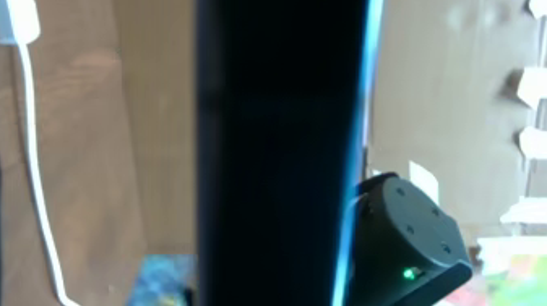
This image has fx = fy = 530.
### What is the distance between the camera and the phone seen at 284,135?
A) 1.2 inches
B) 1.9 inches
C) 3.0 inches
B)

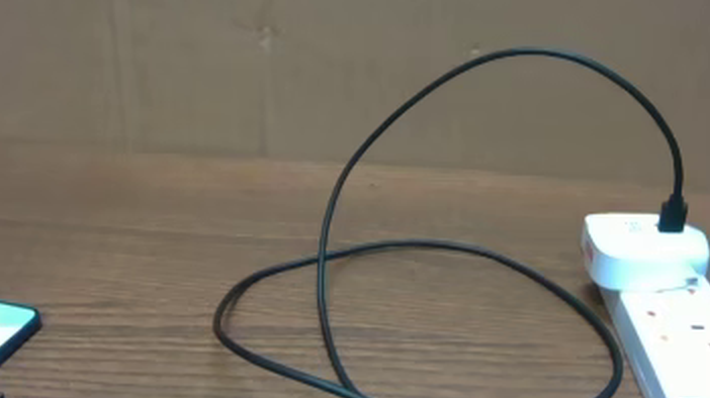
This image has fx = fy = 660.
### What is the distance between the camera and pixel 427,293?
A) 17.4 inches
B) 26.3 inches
A)

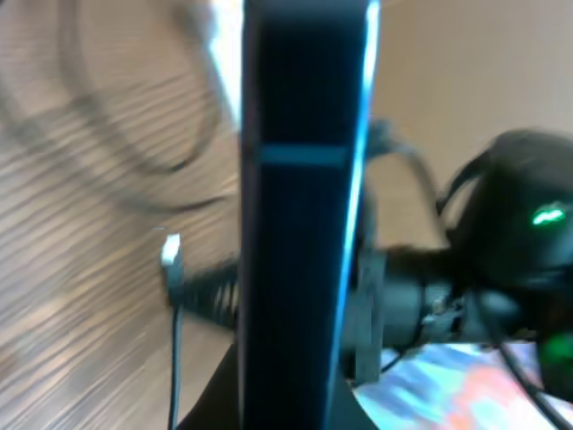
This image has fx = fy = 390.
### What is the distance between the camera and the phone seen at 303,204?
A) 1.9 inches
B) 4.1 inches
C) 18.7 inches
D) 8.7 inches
A)

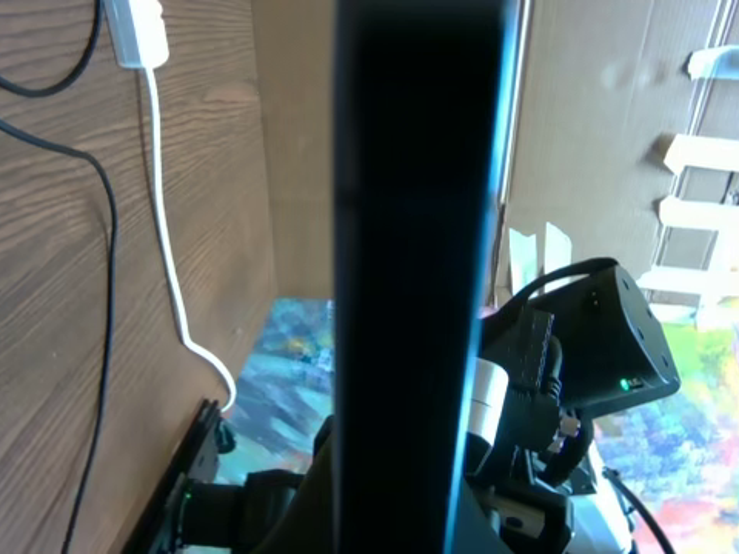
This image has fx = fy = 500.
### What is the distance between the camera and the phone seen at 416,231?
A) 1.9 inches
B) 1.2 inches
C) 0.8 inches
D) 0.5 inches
A)

